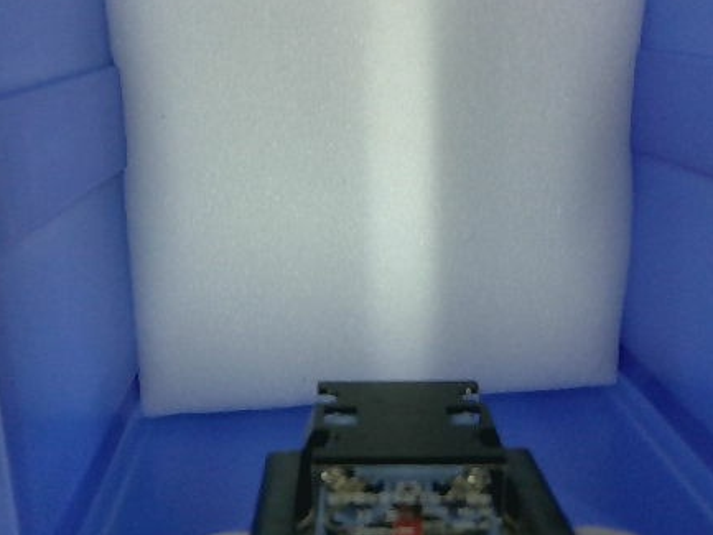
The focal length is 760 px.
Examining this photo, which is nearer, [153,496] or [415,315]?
[153,496]

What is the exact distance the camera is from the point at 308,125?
0.866 feet

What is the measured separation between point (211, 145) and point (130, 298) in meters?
0.063

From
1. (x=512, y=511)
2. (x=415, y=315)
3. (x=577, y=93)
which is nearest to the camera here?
(x=512, y=511)

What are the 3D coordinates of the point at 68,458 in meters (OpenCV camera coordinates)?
(-0.078, 0.052, 0.209)

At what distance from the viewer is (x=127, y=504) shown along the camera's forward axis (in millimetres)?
246

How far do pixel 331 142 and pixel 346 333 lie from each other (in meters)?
0.072

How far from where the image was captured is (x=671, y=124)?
0.245 metres

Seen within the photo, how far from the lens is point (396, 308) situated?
0.287 m

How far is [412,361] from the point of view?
29.4cm

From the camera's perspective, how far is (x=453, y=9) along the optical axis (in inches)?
10.01

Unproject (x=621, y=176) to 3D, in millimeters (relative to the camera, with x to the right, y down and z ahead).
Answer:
(96, -33, 276)

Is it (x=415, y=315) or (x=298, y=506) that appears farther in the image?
(x=415, y=315)

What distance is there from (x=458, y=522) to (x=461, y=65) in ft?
0.554

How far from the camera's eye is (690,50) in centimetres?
23.2

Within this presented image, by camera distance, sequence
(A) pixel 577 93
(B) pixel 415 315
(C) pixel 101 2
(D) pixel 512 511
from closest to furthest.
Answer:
(D) pixel 512 511
(C) pixel 101 2
(A) pixel 577 93
(B) pixel 415 315

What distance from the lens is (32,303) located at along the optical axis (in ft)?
0.600

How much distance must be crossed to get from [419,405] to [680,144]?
0.137m

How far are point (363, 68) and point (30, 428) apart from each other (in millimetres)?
154

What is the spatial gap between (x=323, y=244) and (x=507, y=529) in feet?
0.484

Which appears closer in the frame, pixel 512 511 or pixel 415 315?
pixel 512 511

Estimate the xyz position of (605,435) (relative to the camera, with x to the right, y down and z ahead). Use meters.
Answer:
(0.089, 0.060, 0.277)

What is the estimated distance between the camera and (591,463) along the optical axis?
264 millimetres
